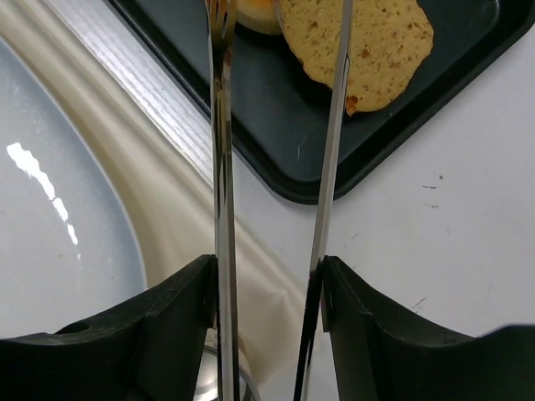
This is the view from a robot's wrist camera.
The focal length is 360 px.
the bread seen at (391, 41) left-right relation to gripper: Right
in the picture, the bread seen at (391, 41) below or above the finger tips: Above
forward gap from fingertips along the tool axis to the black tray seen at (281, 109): 5.3 inches
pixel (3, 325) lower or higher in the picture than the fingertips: Lower
